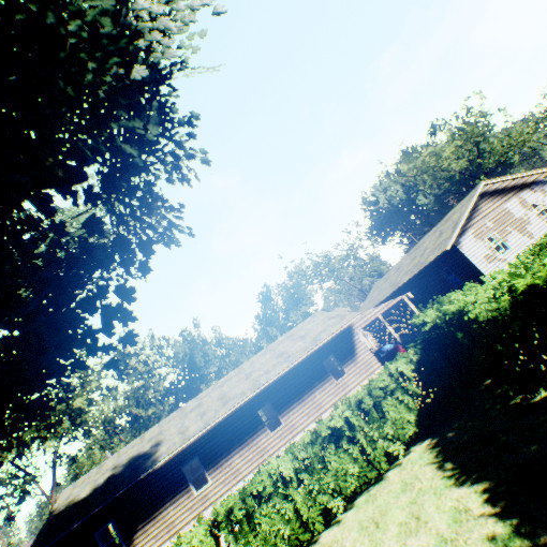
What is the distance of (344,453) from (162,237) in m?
8.73

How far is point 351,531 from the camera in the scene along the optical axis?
9.28 meters

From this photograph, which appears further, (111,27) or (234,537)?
(234,537)

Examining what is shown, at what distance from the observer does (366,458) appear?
11.1m

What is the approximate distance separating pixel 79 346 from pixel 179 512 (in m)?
12.8

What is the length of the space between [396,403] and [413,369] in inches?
52.8

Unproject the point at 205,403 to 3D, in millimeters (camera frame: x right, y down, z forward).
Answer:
(-4494, 8509, 22772)

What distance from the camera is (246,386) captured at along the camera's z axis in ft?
70.3

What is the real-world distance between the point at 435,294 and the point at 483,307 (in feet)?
70.8

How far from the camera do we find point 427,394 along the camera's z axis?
1306cm

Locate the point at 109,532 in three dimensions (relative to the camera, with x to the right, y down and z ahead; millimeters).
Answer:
(-10967, 17277, 23415)

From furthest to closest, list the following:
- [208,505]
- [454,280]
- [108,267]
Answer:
1. [454,280]
2. [208,505]
3. [108,267]

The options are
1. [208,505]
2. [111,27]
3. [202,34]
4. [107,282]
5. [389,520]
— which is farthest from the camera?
[208,505]

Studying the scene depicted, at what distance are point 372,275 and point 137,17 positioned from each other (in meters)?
60.4

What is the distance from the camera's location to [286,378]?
21.7 meters

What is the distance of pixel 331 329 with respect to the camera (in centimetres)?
2233

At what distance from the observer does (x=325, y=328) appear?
23292mm

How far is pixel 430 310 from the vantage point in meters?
12.0

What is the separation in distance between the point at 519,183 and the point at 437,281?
9.37 meters

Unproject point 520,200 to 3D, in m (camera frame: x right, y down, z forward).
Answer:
(17.95, -5.38, 25.39)

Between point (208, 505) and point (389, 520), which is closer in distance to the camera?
point (389, 520)

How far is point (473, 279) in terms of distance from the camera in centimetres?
2374

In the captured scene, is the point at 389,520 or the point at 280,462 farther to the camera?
the point at 280,462
